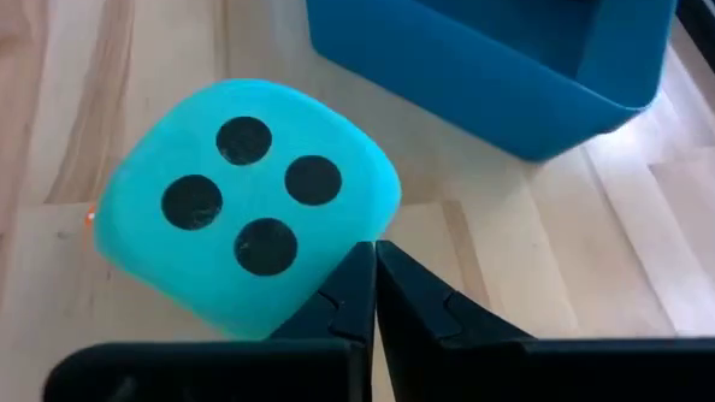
Is the spot at (x=672, y=248) farther from the camera than the spot at (x=603, y=106), or is it the other way around?
(1) the spot at (x=603, y=106) (2) the spot at (x=672, y=248)
Answer: 2
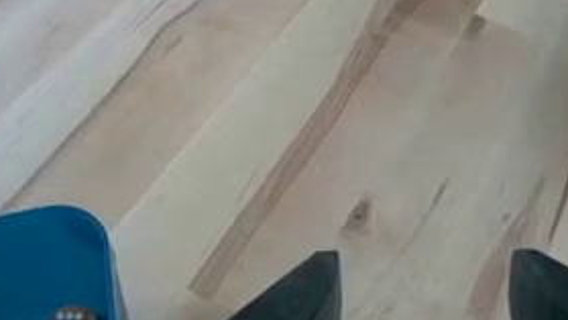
Is the spot at (x=393, y=190) farther from the camera than the spot at (x=332, y=5), or is it the other way around?
(1) the spot at (x=393, y=190) (2) the spot at (x=332, y=5)
Answer: 2
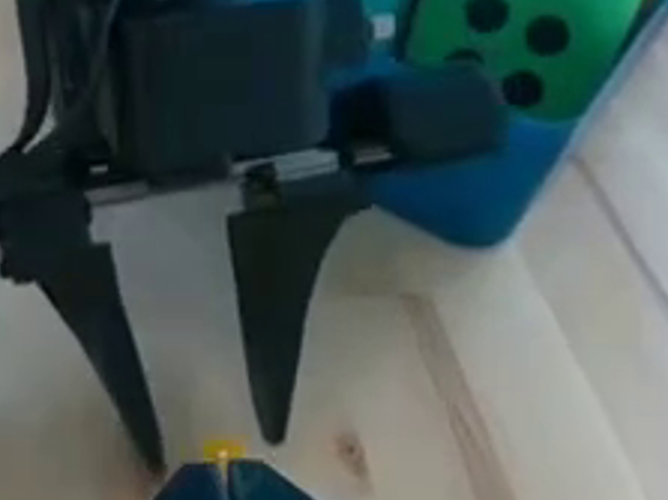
Is the spot at (x=49, y=250) farther from the camera than the spot at (x=615, y=139), or is it the other way around?
(1) the spot at (x=49, y=250) (2) the spot at (x=615, y=139)
Answer: 2
